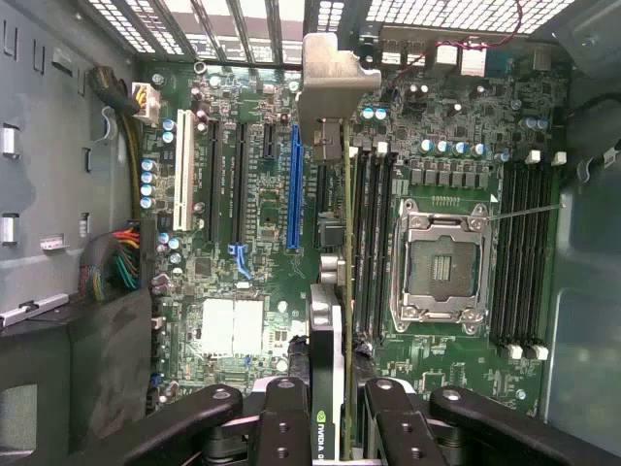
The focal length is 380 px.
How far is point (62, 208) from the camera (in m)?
0.204
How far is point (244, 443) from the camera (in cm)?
9.5
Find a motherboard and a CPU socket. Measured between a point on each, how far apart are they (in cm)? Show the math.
Motherboard: pixel (458, 150), depth ≈ 28.3 cm
CPU socket: pixel (441, 249), depth ≈ 29.3 cm
Offset in the image plane ≈ 7.5 cm
Depth offset = 29.3 - 28.3 = 1.0 cm
Total distance = √(offset in the image plane² + depth offset²) = √(7.5² + 1.0²) = 7.6 cm
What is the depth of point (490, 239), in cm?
29.6
